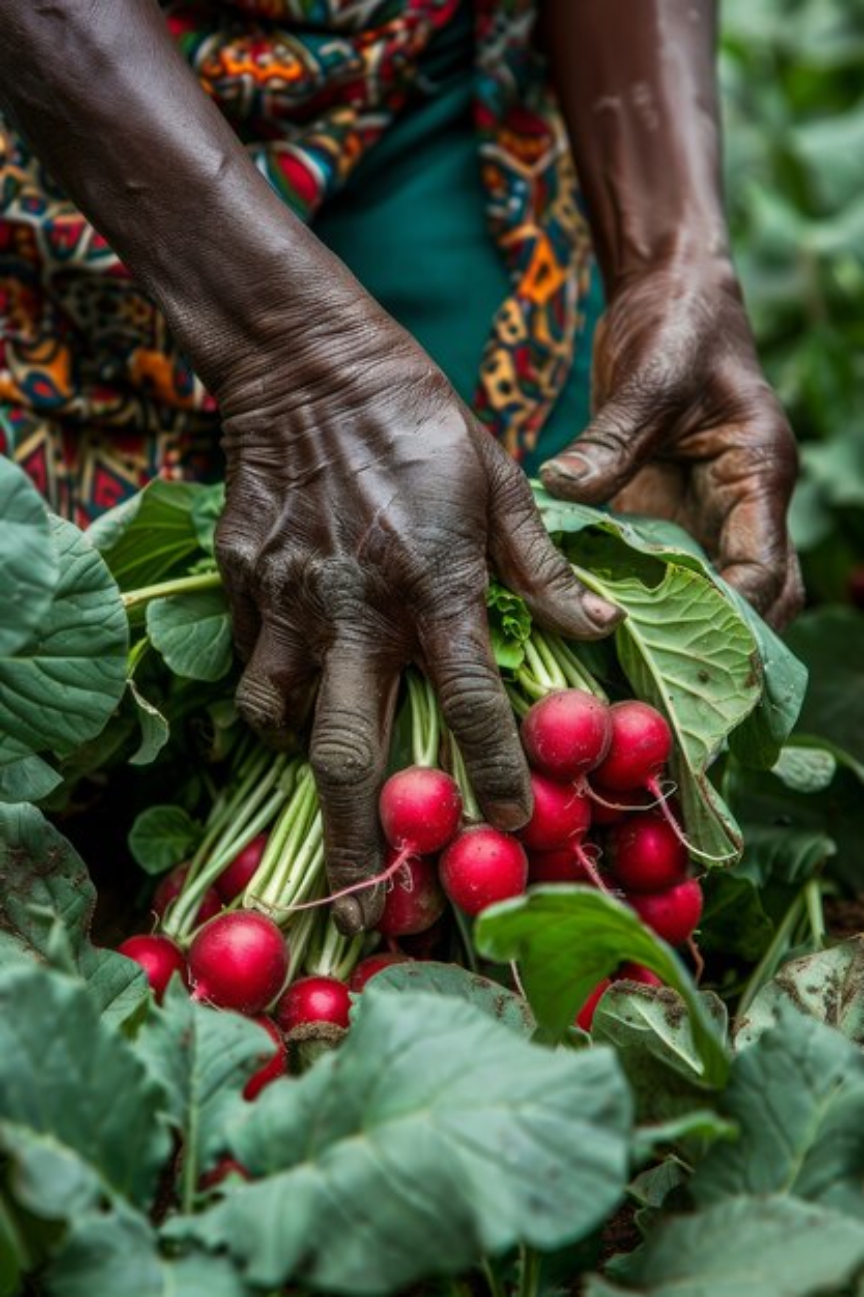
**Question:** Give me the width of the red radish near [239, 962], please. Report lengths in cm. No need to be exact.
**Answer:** 3 cm

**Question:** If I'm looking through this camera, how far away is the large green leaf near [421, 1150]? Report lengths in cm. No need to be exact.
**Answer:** 57 cm

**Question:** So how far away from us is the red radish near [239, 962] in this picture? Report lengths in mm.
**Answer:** 736 mm

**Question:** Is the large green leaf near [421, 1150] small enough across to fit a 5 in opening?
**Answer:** Yep

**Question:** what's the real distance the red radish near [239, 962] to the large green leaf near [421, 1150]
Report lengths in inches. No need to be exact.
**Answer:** 7 in

